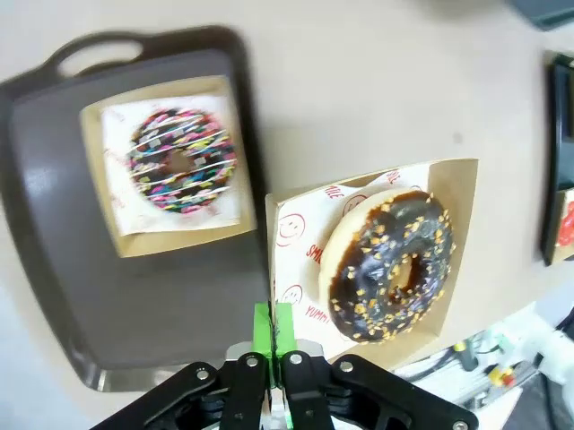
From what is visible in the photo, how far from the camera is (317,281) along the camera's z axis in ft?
0.54

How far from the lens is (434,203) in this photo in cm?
15.6

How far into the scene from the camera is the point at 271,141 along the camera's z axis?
0.32 meters

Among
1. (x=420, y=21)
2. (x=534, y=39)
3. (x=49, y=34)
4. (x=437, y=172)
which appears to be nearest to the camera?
(x=437, y=172)

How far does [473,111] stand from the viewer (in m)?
0.36

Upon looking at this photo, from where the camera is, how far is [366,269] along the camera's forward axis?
0.470 feet

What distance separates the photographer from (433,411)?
0.07m

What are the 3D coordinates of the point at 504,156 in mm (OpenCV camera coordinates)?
(318, -92, 393)

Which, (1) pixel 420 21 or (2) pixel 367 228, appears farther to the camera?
(1) pixel 420 21

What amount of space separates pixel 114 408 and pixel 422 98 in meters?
0.59

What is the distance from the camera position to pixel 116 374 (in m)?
0.35

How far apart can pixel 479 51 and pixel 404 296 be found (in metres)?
0.37

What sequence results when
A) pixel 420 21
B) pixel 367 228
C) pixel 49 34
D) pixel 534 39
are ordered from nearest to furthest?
pixel 367 228, pixel 49 34, pixel 420 21, pixel 534 39

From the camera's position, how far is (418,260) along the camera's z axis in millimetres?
160

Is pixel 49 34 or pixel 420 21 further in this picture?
pixel 420 21

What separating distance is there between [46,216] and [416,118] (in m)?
0.43

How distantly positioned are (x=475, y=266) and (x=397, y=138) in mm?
254

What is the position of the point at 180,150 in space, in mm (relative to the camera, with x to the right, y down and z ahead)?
(-89, -58, 260)

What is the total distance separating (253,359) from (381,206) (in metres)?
0.09

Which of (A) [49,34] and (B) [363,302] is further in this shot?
(A) [49,34]

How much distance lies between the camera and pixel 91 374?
339mm

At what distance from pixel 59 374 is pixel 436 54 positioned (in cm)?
65.4

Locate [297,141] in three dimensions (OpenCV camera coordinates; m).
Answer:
(0.011, -0.079, 0.322)
